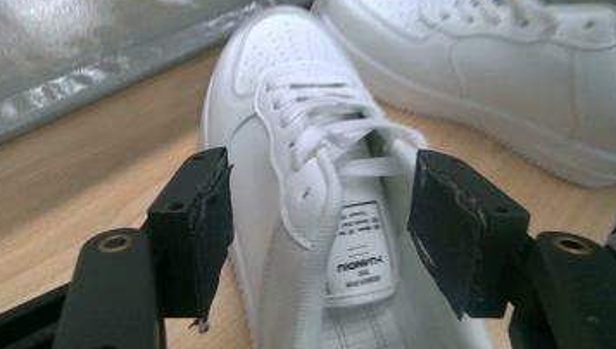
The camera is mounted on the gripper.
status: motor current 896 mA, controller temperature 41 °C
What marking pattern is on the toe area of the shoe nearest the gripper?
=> Small perforated holes
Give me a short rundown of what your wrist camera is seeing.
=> A pair of white lace-up sneakers rests on a light wood-look surface, with one shoe between the two black gripper fingers and the other at the upper right. A shiny grey, plastic-looking surface is visible at the upper left.
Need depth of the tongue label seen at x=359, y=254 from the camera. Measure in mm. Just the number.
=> 170
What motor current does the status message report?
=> 896 mA
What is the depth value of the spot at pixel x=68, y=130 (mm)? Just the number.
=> 226
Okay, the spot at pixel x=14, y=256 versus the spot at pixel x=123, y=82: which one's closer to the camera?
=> spot at pixel x=14, y=256
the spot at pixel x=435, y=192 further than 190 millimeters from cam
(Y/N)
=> N
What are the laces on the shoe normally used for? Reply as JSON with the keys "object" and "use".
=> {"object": "laces", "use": "tightening and fastening the shoe on the foot"}
